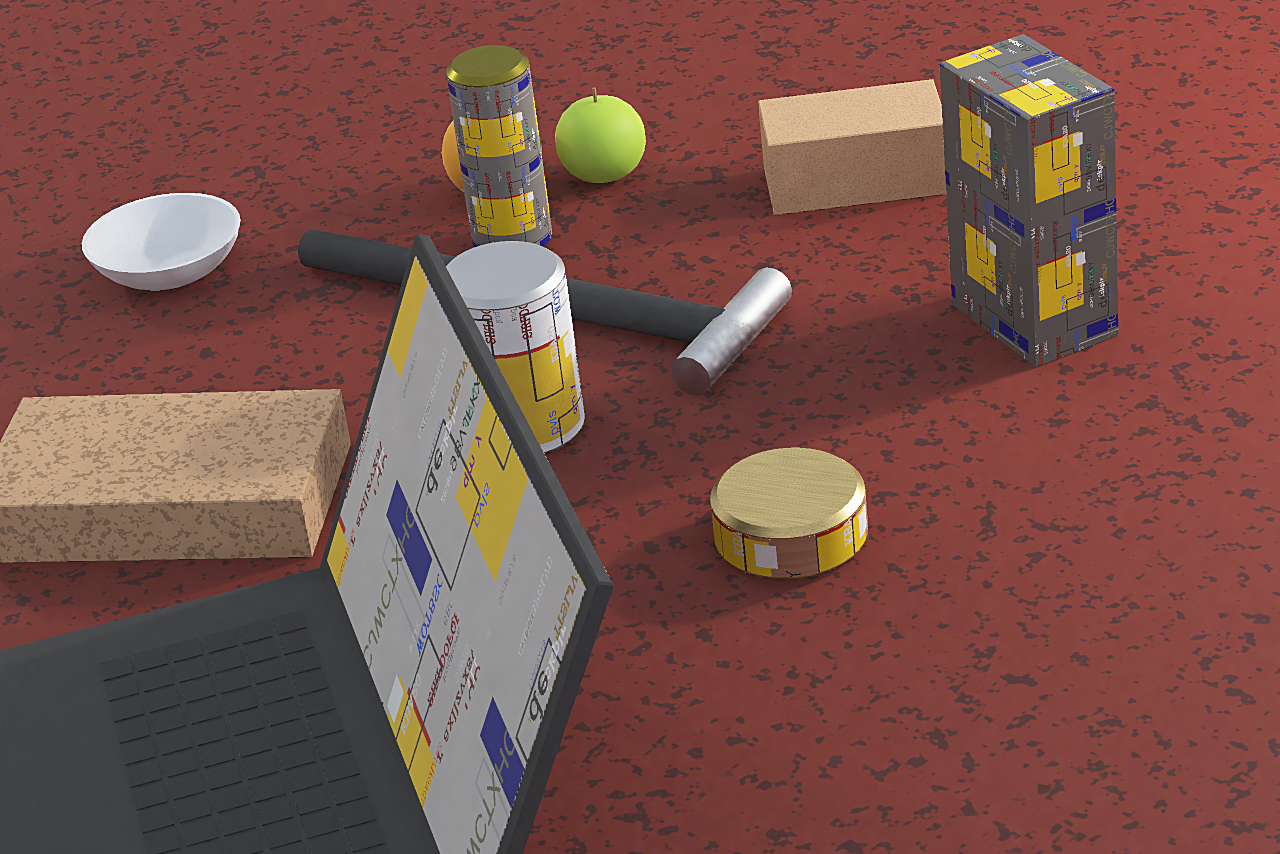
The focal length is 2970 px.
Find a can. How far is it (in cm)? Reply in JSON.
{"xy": [789, 513], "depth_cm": 160.2}
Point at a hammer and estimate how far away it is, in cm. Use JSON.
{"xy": [601, 305], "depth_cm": 183.6}
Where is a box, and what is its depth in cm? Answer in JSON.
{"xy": [170, 475], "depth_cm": 168.7}
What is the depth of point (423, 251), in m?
1.545
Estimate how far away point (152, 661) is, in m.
1.586
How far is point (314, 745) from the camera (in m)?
1.514
